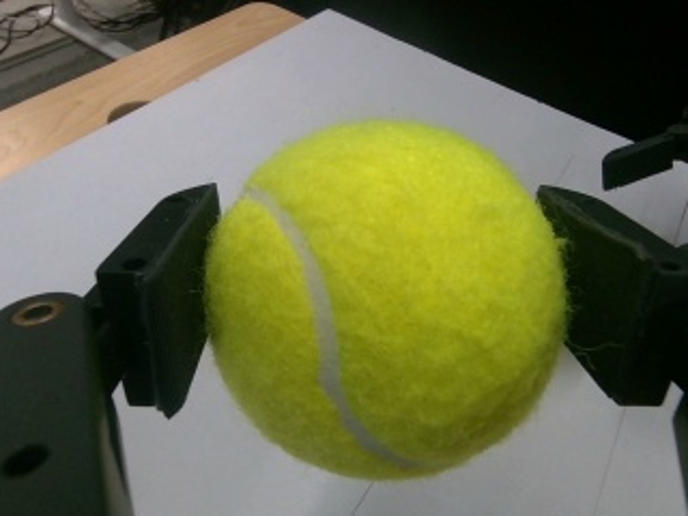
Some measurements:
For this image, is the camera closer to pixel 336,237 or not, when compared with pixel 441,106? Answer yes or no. Yes.
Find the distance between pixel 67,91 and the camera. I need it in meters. Around 0.414 metres.
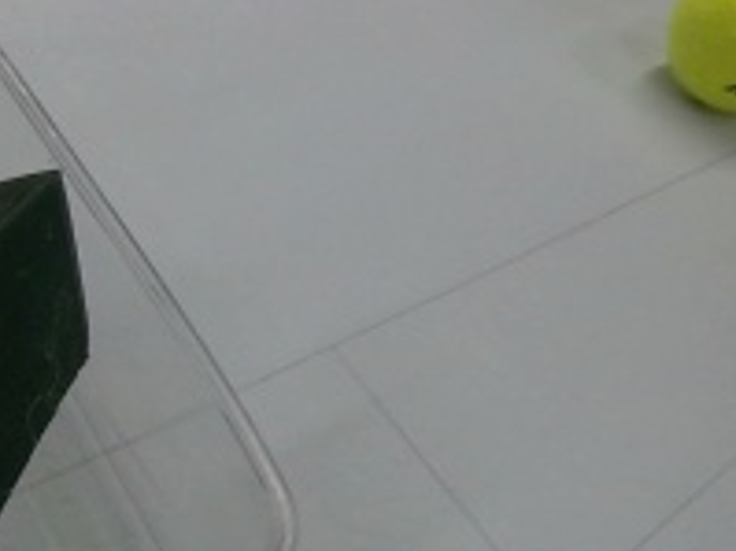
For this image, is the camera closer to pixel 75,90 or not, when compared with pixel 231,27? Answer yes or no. Yes.
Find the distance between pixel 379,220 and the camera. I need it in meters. Around 0.268 metres.
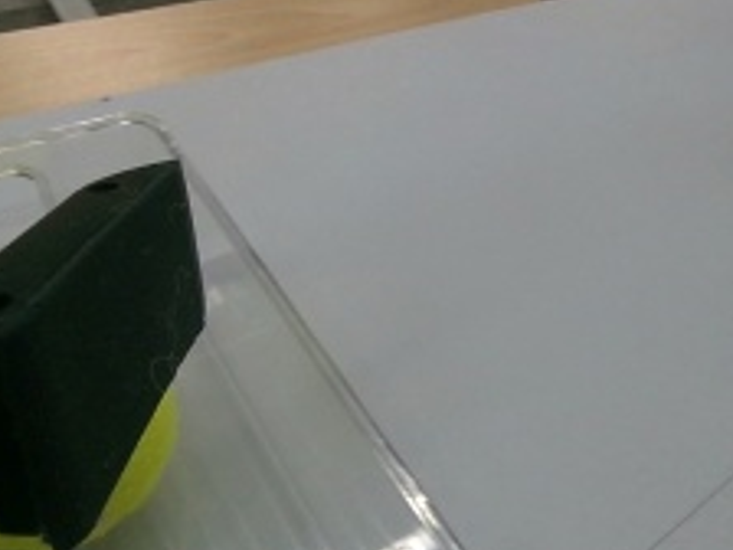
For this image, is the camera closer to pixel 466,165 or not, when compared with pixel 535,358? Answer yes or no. No.
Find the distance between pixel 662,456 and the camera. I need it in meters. Around 0.253 metres.
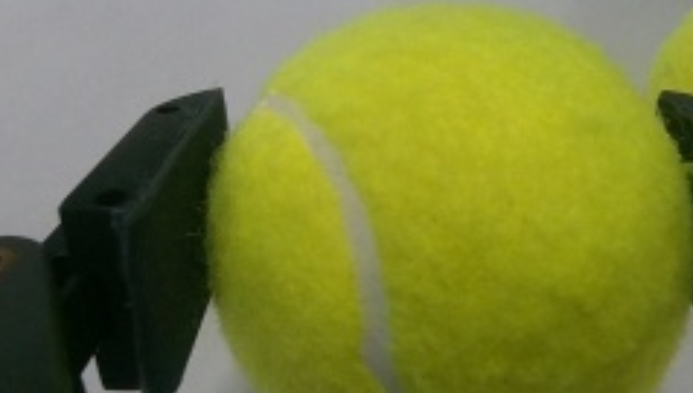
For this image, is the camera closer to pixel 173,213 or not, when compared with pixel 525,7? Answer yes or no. Yes.
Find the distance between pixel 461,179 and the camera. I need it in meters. Around 0.066 metres.
